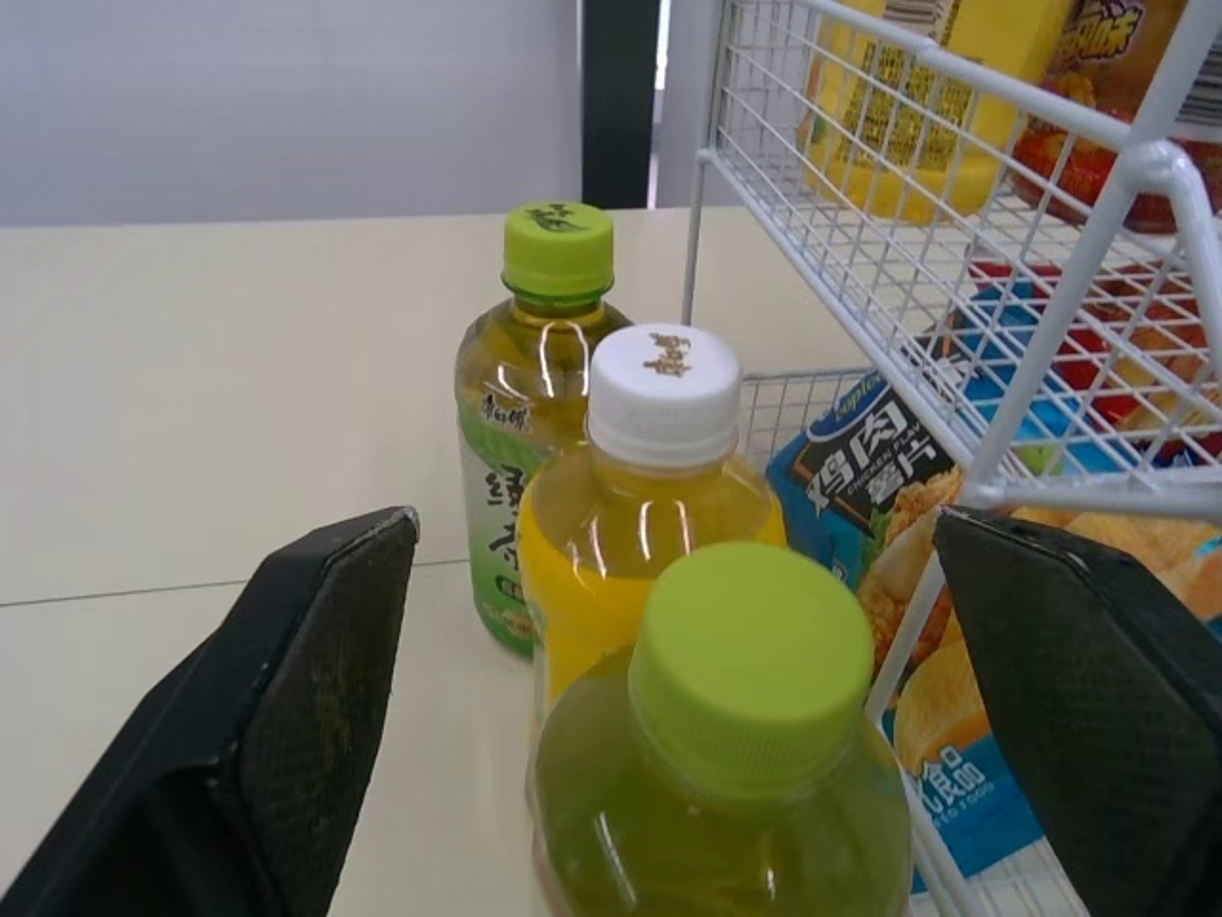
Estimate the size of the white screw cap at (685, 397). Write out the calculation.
Physical span ≈ 2.8 cm
Edge pixels: (591, 390), (737, 401)
Span in pixels = √((737 - 591)² + (401 - 390)²) = 146 px
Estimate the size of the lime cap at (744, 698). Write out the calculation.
Physical span ≈ 2.9 cm
Edge pixels: (724, 799), (775, 546)
Span in pixels = √((775 - 724)² + (799 - 546)²) = 258 px
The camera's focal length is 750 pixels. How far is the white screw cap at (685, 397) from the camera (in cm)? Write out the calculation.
Distance = focal length · physical span / span in pixels = 750 · 2.8 / 146 = 14.4 cm
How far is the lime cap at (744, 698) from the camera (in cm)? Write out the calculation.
Distance = focal length · physical span / span in pixels = 750 · 2.9 / 258 = 8.4 cm
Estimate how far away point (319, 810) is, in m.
0.067
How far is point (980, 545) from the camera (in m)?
0.092
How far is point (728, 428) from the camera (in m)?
0.146
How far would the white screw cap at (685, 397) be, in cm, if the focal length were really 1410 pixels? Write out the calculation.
Distance = focal length · physical span / span in pixels = 1410 · 2.8 / 146 = 27.0 cm
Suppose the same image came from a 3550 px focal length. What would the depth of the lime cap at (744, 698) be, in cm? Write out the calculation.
Distance = focal length · physical span / span in pixels = 3550 · 2.9 / 258 = 39.9 cm
